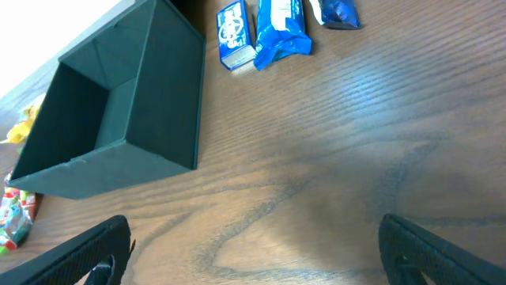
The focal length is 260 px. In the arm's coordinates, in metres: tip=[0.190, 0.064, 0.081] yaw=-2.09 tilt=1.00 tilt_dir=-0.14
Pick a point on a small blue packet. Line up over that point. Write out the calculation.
Small blue packet: pixel (283, 40)
Going straight down, the gripper lands at: (324, 251)
Error right in the image ≈ -0.006 m
Error up in the image ≈ 0.169 m
Image right, in the arm's axes = (cos(yaw), sin(yaw)) = (cos(-2.09), sin(-2.09)) = (-0.496, -0.868)
Image up, in the arm's axes = (-sin(yaw), cos(yaw)) = (0.868, -0.496)
Move = error right × image right + error up × image up = -0.006 × (-0.496, -0.868) + 0.169 × (0.868, -0.496) = (0.150, -0.079) m
Target = tip + move = (0.190, 0.064) + (0.150, -0.079) = (0.340, -0.015) m
Length of the move = √(0.150² + (-0.079)²) = 0.170 m
Lined up before moving (within 0.02 m)? 0.170 ≥ 0.02, so no
